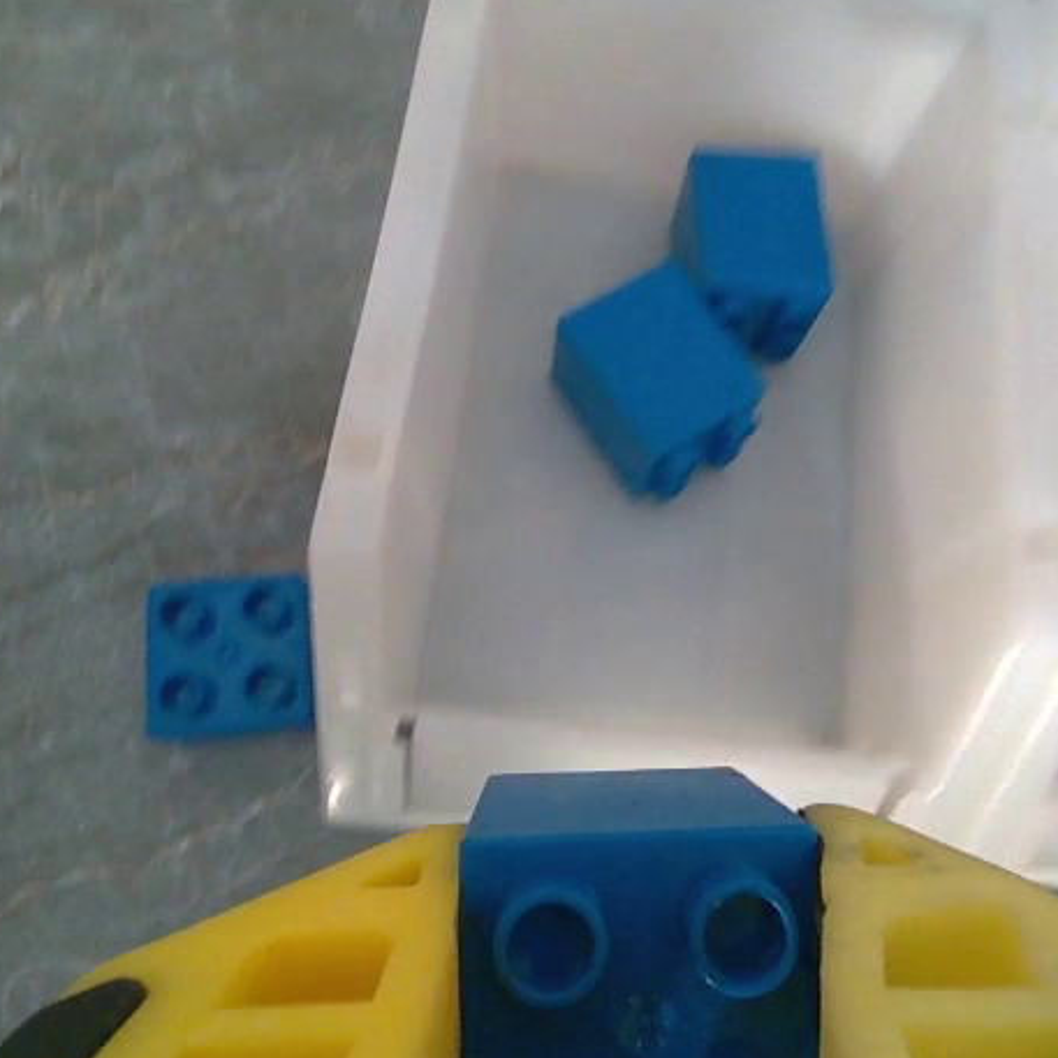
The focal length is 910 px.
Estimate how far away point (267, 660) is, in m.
0.185
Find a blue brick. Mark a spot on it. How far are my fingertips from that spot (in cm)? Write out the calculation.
Where the fingertips would meet: pixel (650, 867), depth ≈ 9.4 cm
Blue brick: pixel (751, 239), depth ≈ 21.4 cm
Ahead = object depth - fingertip depth = 21.4 - 9.4 = 12.0 cm
Right of the fingertips ≈ 2.5 cm
Down from the fingertips ≈ -10.3 cm
Total distance = √(ahead² + right² + down²) = √(12.0² + 2.5² + (-10.3)²) = 16.0 cm
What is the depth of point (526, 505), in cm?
22.2
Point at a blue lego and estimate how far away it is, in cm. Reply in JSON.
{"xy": [637, 927], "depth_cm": 7.2}
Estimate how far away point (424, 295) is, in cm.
14.9
